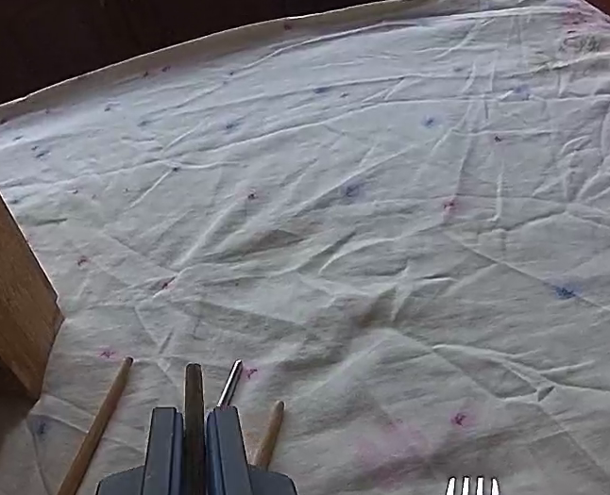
Give me the depth of the spot at (361, 209). (in centimetres) Return JSON.
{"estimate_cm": 31}

Give me the depth of the spot at (303, 3). (in centimetres) Return JSON.
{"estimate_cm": 119}

Give me the depth of the spot at (54, 241). (in centimetres) Return JSON.
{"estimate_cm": 35}

Give me the depth of the spot at (319, 18). (in centimetres) Return JSON.
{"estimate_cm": 50}

